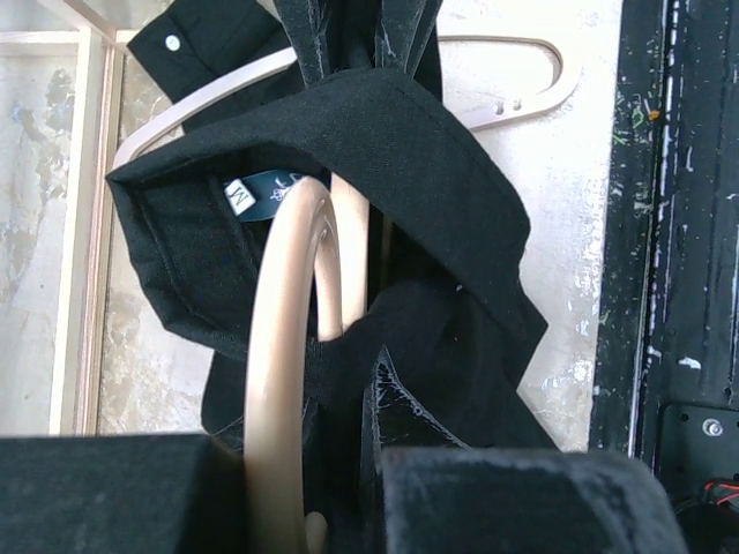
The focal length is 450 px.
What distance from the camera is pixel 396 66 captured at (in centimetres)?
12.7

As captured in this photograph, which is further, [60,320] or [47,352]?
[47,352]

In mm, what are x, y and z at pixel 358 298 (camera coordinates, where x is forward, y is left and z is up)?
(128, 5, -5)

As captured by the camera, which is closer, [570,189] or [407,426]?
[407,426]

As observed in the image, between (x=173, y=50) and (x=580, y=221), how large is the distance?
0.378 meters

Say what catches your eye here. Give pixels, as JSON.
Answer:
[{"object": "hanger", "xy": [283, 346]}]

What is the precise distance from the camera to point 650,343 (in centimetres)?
35.8

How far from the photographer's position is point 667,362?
0.355 m

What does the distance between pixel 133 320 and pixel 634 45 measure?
50.3cm

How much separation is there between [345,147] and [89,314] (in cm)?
38.6

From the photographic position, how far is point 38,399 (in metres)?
0.428

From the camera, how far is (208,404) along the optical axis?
38.1 cm

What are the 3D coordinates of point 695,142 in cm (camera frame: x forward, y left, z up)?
(35.7, -25.8, 11.2)

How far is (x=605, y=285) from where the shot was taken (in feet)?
1.209

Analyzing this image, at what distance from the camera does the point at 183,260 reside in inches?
5.08

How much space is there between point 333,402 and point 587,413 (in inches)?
13.17

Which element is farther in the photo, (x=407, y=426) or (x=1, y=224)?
(x=1, y=224)

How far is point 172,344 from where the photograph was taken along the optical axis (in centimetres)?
41.2
